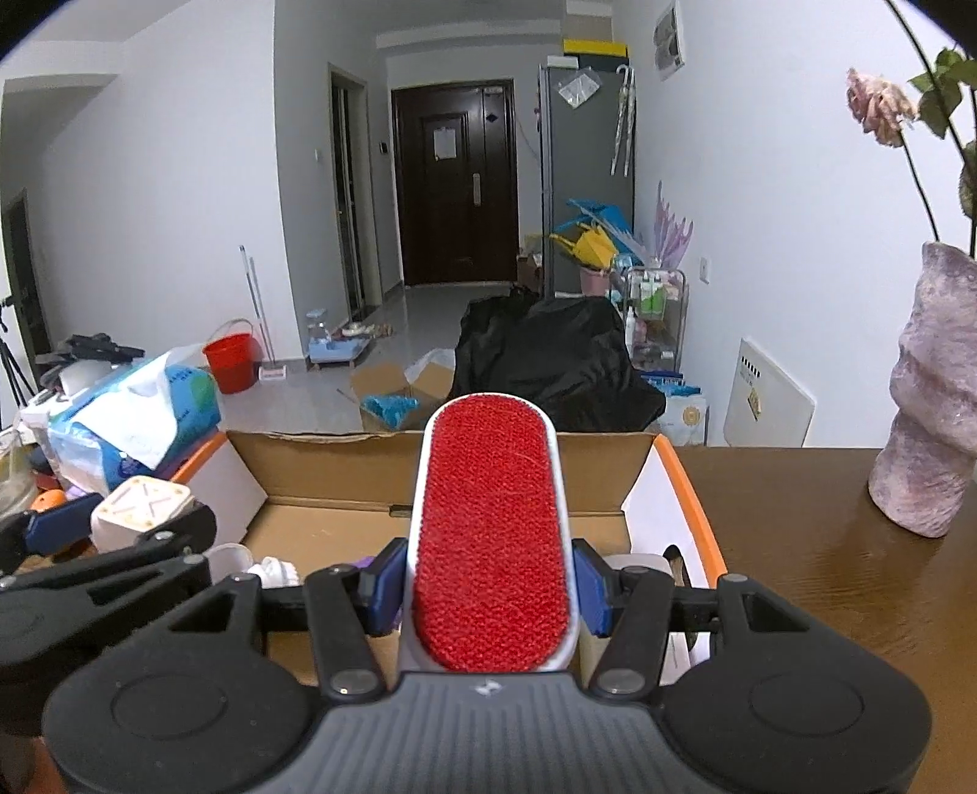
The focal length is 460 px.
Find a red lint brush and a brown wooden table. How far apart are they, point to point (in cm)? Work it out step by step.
Red lint brush: at (491, 538), depth ≈ 13.1 cm
Brown wooden table: at (824, 579), depth ≈ 25.0 cm
Offset in the image plane ≈ 24.9 cm
Depth offset = 25.0 - 13.1 = 11.9 cm
Total distance = √(offset in the image plane² + depth offset²) = √(24.9² + 11.9²) = 27.6 cm
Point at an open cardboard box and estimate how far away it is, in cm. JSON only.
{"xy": [610, 482], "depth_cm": 31.2}
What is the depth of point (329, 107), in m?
2.419
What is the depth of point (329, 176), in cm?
266.1
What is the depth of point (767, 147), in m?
0.859
